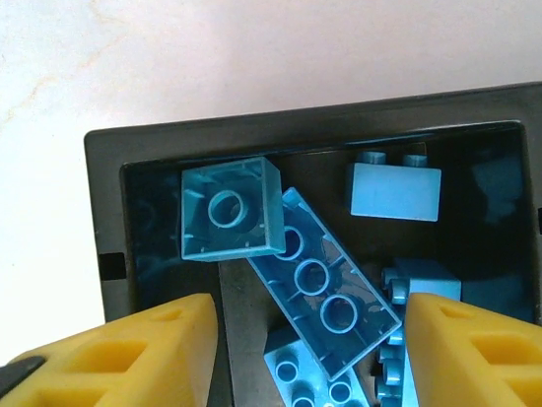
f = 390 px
- Moving the blue lego located at x=341, y=317 horizontally to reach the black container located at x=499, y=232: right or left?
- Right.
- Looking at this image, if the gripper moves 73 mm forward, will the fingertips stop short of the blue lego located at x=341, y=317? True or false?
- False.
- On the screen, to get to the black container located at x=499, y=232, which vertical direction does the blue lego located at x=341, y=317 need to take?
- Up.
